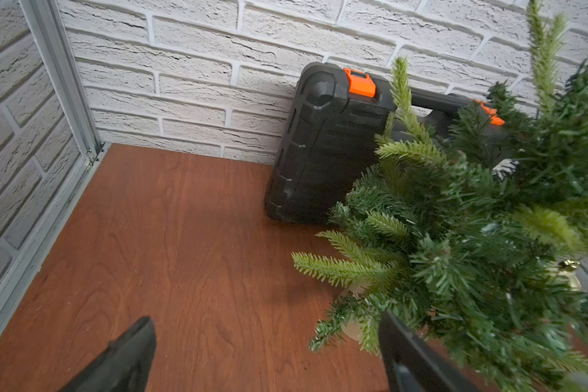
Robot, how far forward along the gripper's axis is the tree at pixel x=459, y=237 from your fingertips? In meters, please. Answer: 0.113 meters
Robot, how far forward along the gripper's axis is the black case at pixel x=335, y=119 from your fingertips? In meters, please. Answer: 0.253 meters
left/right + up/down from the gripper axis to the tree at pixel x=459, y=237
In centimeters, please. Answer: 17.7 centimeters to the right / 4.9 centimeters down
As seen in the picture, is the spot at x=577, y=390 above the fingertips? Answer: no
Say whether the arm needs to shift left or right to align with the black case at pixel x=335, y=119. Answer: right
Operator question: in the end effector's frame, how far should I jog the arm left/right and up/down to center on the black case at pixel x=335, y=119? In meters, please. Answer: 0.088 meters to the right / 0.023 meters up
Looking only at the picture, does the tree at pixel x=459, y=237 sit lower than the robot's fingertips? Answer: no
